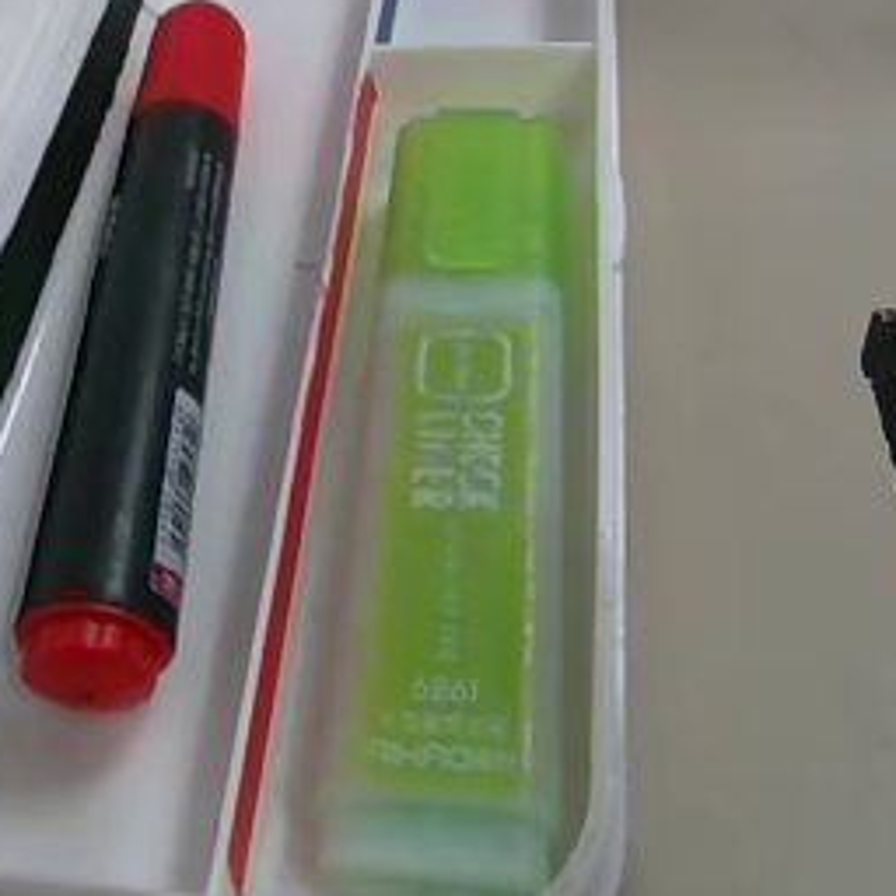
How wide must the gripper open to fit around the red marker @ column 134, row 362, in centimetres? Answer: approx. 1.7 centimetres
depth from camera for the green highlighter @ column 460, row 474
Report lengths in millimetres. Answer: approx. 175 millimetres
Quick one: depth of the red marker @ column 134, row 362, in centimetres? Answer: approx. 18.6 centimetres
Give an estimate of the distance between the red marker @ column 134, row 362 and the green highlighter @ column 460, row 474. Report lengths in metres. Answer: approx. 0.045 metres
